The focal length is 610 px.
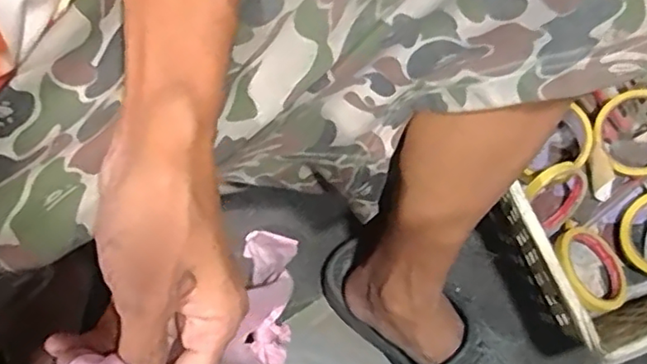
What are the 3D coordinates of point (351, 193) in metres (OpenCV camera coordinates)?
(0.022, 0.009, 0.459)

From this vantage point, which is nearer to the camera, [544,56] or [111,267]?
[111,267]

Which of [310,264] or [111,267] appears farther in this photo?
[310,264]

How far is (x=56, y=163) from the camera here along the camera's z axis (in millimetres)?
334

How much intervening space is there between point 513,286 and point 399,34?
1.469ft

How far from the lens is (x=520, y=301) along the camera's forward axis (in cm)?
65.8

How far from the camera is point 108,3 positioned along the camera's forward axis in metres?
0.351

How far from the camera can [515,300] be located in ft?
2.169

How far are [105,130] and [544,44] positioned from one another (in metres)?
0.234

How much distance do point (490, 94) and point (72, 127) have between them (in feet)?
0.764

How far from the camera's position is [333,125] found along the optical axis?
385 mm

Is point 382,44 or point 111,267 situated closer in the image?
point 111,267

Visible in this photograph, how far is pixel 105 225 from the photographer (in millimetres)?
266

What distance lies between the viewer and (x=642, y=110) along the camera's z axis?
0.687m

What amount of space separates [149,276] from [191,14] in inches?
4.76

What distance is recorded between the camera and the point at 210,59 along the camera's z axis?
29.2cm

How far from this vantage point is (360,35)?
291mm

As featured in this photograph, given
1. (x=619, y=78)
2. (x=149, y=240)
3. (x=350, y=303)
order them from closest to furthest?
(x=149, y=240) < (x=619, y=78) < (x=350, y=303)

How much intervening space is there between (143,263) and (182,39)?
103 millimetres

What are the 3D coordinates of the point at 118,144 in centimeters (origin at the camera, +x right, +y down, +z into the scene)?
(-9.3, -1.6, 29.3)

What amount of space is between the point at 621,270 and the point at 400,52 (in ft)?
1.496

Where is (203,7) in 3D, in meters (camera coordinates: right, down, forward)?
(-0.054, -0.080, 0.295)

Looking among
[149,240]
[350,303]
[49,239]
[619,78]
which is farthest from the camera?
[350,303]
